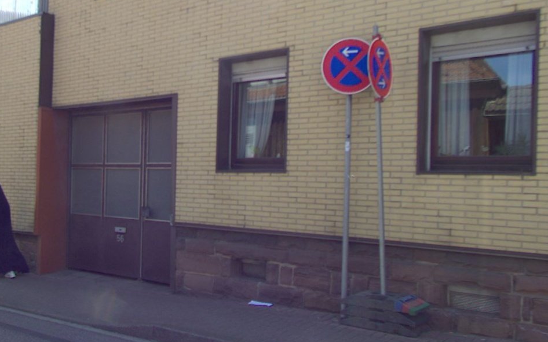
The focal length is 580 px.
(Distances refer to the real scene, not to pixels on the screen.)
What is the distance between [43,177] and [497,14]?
691 centimetres

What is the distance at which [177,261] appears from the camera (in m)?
7.85

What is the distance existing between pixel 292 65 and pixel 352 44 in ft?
2.72

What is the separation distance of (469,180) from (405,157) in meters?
0.64

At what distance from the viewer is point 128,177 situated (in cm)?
895

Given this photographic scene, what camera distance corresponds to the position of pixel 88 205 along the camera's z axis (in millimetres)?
9515

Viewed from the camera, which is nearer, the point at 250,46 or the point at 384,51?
the point at 384,51

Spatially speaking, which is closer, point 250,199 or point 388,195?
point 388,195

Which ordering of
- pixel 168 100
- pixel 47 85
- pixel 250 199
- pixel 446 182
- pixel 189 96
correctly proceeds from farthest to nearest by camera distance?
pixel 47 85
pixel 168 100
pixel 189 96
pixel 250 199
pixel 446 182

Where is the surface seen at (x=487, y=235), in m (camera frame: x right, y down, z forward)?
(1.95, 0.59, 5.92)

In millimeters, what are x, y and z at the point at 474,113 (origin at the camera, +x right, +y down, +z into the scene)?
(2066, -591, 6655)

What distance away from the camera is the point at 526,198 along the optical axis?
18.9 feet

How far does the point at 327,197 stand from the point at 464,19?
223cm

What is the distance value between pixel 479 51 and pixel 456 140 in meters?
0.96

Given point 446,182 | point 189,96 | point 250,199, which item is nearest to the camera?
point 446,182

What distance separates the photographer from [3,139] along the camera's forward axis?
969cm

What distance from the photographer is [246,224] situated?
23.8ft

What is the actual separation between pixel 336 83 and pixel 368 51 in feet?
1.50

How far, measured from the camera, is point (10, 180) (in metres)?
9.58

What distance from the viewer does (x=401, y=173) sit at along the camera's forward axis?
6.35 meters

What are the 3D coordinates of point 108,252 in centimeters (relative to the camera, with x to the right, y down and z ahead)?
(-270, 129, 913)

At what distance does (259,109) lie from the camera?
7998 mm

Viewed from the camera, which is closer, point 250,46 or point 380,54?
point 380,54
